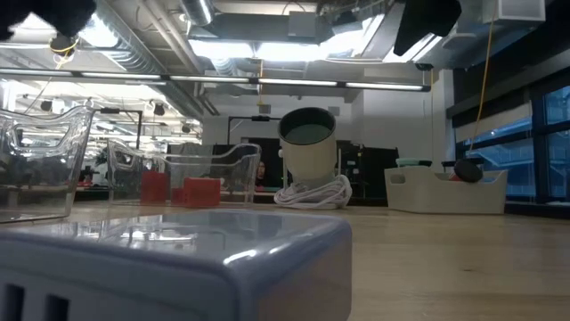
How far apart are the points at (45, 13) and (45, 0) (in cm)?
2.4
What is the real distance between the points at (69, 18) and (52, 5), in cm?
1.5
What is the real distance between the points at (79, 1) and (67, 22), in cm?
3.0
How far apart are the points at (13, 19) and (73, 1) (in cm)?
6.0
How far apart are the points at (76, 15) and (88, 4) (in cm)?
2.0
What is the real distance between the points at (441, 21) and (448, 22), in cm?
0.8
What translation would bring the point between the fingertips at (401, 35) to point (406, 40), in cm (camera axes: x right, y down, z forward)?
1.9, -0.8, 3.2
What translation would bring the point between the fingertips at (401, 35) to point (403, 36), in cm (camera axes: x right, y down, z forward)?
1.7, -1.4, 3.4
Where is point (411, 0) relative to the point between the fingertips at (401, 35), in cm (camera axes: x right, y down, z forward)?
-0.6, -1.4, -3.9
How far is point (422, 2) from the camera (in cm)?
25.7
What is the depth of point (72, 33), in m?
0.317
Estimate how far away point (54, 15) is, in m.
0.300
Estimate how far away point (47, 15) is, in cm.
30.3
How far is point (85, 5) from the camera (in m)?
0.298
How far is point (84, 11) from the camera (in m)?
0.297
